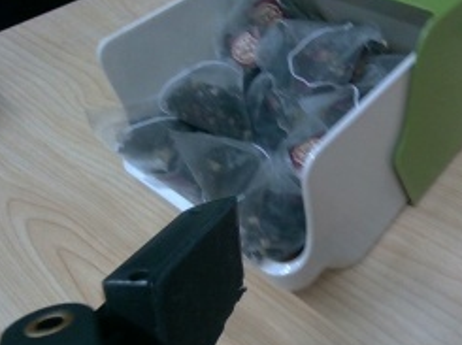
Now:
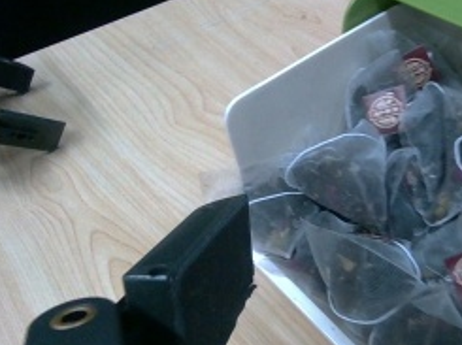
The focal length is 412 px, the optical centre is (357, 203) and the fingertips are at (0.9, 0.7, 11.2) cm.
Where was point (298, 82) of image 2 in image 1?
[166, 29]
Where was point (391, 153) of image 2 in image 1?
[250, 81]
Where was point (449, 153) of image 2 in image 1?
[291, 70]
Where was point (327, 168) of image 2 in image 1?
[191, 91]
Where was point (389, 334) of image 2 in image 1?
[245, 209]
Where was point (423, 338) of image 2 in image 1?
[269, 206]
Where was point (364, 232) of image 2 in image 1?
[226, 138]
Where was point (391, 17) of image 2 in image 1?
out of view
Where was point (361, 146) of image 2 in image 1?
[218, 71]
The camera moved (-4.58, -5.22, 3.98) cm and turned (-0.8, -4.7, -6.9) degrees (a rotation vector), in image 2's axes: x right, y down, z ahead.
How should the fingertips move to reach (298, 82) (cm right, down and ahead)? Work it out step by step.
In image 1: (166, 29)
Lens distortion: small
Without the rotation = (166, 29) rotated by (0.8, 4.7, 6.9) degrees = (226, 9)
Shift in y = 9 - 82 = -73 px
Pixels from centre = 9 - 203 = -194 px
Depth = (focal length · move down - pixels from centre · move ahead) / shift = (412 · (-5.22) - (-194) · 3.98) / (-73) = (-2150.64 - (-772.12)) / (-73) = -1378.52 / (-73) = 18.9 cm
Right of the camera = (x - centre x) · depth / focal length = (298 - 357) · 18.9 / 412 = -2.7 cm
Down from the camera = (y - centre y) · depth / focal length = (82 - 203) · 18.9 / 412 = -5.6 cm
Offset = (right, down, depth) - fingertips = (-2.7, -5.6, 18.9) - (0.9, 0.7, 11.2) = (-3.6, -6.3, 7.7) cm
Between the fingers? no
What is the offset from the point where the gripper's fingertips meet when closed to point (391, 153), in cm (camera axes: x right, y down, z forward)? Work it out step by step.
In image 1: (250, 81)
Lens distortion: small
Without the rotation = (250, 81) rotated by (0.8, 4.7, 6.9) degrees = (300, 67)
Shift in x = 300 - 391 = -91 px
Pixels from centre = 300 - 357 = -57 px
Depth = (focal length · move right - pixels from centre · move ahead) / shift = (412 · (-4.58) - (-57) · 3.98) / (-91) = (-1886.96 - (-226.86)) / (-91) = -1660.1 / (-91) = 18.2 cm
Right of the camera = (x - centre x) · depth / focal length = (391 - 357) · 18.2 / 412 = 1.5 cm
Down from the camera = (y - centre y) · depth / focal length = (153 - 203) · 18.2 / 412 = -2.2 cm
Offset = (right, down, depth) - fingertips = (1.5, -2.2, 18.2) - (0.9, 0.7, 11.2) = (0.6, -2.9, 7.0) cm
Between the fingers? no
